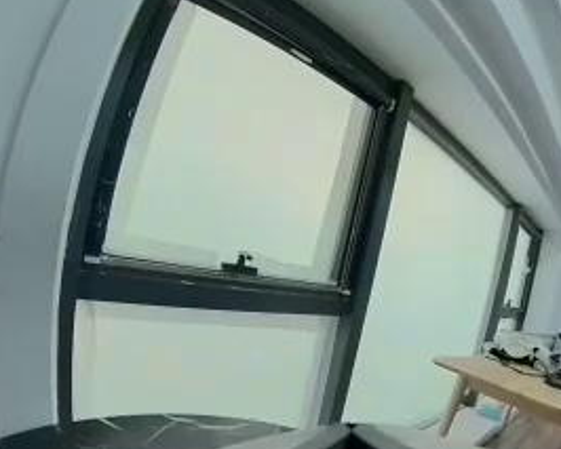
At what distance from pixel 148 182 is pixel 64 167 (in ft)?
1.351

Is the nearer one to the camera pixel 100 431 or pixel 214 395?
pixel 100 431

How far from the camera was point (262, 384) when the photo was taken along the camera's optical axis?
102.5cm

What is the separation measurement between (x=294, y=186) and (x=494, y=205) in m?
1.703

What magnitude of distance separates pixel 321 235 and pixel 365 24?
0.723 m

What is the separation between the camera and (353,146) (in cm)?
116.4

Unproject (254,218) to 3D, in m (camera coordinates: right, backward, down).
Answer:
(-0.082, -0.998, -0.020)

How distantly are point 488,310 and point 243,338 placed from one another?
1.995 m

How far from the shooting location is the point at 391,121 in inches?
45.37

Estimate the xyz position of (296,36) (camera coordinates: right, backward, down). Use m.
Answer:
(0.031, -0.920, -0.570)

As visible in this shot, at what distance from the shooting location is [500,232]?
2.034 metres

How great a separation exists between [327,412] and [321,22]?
55.13 inches

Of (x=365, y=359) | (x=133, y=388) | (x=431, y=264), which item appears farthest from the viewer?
(x=431, y=264)

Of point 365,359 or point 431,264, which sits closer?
point 365,359

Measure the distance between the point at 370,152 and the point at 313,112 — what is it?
264 mm

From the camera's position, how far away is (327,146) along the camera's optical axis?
1115 millimetres

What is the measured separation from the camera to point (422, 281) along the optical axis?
1.481 meters

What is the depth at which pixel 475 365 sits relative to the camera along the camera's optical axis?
40.35 inches

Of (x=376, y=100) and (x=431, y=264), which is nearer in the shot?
(x=376, y=100)

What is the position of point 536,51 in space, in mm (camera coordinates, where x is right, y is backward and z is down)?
(917, -905, -703)

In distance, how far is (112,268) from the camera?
72.5 cm

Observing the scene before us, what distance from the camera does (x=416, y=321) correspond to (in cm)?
148.7

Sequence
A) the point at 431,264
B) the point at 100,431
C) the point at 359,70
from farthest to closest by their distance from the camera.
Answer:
the point at 431,264, the point at 359,70, the point at 100,431
